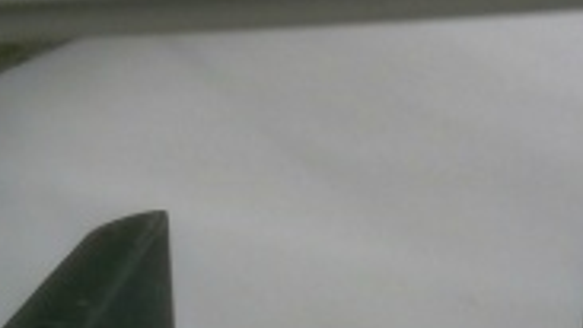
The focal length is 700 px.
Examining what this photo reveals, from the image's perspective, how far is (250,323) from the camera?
0.796ft

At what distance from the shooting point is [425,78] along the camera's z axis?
0.34m

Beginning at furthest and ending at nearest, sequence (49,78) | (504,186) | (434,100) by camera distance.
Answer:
(49,78) > (434,100) > (504,186)

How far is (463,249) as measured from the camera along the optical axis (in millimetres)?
261

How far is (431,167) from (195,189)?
0.330 ft

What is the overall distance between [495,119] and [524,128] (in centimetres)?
1.4

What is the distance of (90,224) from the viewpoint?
284 millimetres

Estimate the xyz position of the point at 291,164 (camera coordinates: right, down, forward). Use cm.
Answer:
(0.1, 0.0, 30.2)

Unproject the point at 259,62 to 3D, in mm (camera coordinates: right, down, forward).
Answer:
(-16, -52, 360)

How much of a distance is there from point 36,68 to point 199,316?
18.7cm

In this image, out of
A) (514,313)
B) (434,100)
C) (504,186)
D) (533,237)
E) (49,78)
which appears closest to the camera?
(514,313)

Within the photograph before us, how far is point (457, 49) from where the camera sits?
360 mm

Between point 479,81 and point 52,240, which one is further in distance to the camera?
point 479,81

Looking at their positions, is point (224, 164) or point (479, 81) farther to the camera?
point (479, 81)

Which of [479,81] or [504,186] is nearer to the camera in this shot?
[504,186]

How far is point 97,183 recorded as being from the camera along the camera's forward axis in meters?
0.30

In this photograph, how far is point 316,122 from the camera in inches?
12.71

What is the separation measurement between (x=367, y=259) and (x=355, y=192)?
36 mm

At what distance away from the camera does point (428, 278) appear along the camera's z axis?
25.2 cm

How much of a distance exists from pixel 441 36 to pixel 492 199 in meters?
0.12

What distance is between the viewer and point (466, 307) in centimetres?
24.1

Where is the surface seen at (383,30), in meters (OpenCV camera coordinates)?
(0.050, -0.072, 0.377)

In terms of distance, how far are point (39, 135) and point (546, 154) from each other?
229mm
